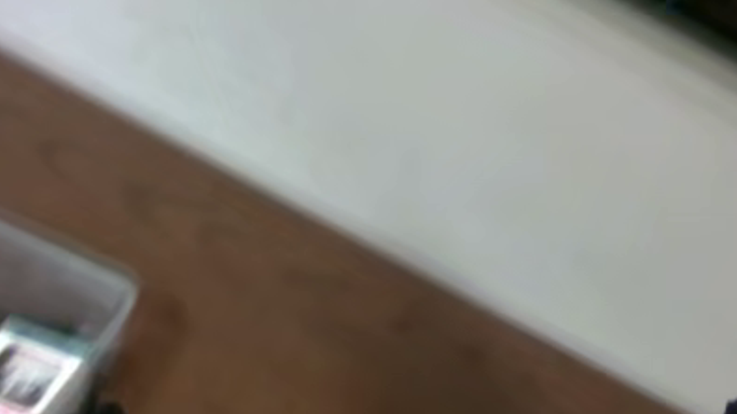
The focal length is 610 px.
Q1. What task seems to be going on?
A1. No clear task can be made out from this blurry view.

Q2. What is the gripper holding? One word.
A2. Nothing

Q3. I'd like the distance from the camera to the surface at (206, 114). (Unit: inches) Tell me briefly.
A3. 28.9 in, roughly.

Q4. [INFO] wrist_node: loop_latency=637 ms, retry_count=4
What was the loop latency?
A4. The loop latency was 637 ms.

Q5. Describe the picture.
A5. A blurry, tilted view shows a brown wood-like surface beside a broad pale surface, with part of a translucent bin holding a teal and white item at the lower left.

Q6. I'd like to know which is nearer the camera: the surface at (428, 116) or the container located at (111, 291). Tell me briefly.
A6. Should be the container located at (111, 291).

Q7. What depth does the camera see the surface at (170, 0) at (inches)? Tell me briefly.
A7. I'd say 26.1 in.

